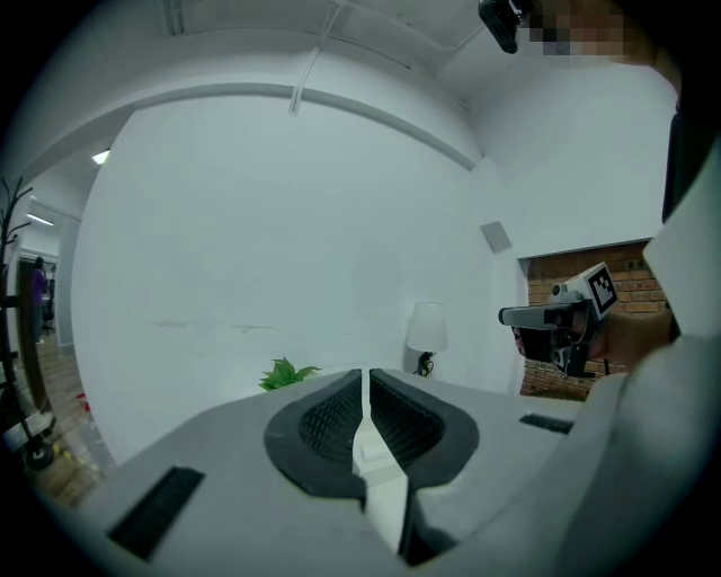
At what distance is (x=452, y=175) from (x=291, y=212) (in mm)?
1055

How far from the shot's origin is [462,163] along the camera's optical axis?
100.9cm

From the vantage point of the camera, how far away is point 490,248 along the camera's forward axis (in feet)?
3.456

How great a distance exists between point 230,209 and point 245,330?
0.430 meters

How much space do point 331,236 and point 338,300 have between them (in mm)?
243

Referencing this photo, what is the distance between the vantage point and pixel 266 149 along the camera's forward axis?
0.526 meters

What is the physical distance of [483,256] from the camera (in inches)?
39.56

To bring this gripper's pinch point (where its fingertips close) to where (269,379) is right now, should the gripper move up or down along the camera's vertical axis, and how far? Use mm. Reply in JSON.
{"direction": "down", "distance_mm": 215}

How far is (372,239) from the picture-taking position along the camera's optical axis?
0.683m

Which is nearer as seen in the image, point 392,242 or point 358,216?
point 358,216

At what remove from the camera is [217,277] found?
466 mm

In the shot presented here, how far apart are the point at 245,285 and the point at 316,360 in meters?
0.357

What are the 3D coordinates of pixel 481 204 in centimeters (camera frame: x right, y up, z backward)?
(88.8, 61.9, -104.2)

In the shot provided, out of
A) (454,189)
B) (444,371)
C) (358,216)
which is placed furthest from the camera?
(454,189)

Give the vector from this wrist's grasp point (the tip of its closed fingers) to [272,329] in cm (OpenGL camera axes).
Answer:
(-31.3, -8.9, -41.8)

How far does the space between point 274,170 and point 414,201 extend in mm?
648

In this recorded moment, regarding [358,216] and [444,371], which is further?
[444,371]

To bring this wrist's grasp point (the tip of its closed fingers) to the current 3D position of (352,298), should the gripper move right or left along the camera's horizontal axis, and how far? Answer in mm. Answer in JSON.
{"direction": "left", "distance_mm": 47}

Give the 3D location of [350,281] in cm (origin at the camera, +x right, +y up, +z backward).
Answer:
(-4.3, 2.4, -64.1)

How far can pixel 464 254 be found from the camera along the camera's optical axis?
36.01 inches

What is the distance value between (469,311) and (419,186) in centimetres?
76.3

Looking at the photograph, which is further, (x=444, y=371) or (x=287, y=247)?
(x=444, y=371)

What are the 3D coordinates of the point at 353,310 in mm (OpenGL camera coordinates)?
(-34, -87, -639)

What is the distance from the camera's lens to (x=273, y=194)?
541 millimetres

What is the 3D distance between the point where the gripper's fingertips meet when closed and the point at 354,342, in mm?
548

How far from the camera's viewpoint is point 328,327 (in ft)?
1.972

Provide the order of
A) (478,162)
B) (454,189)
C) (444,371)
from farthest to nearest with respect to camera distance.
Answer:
(478,162), (454,189), (444,371)
